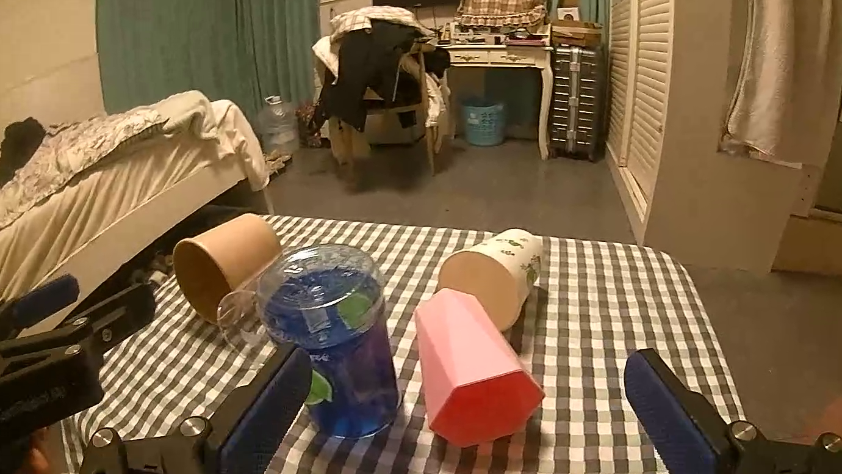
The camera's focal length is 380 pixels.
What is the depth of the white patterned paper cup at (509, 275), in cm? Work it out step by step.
Physical size ≈ 6.0 cm
Edge pixels: (468, 248), (532, 291)
Size in the image = √((532 - 468)² + (291 - 248)²) = 77 px
Depth = focal length · physical size / size in the image = 380 · 6.0 / 77 = 29.6 cm
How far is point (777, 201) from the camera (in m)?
1.05
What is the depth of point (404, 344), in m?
0.29
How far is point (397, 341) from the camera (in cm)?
29.4
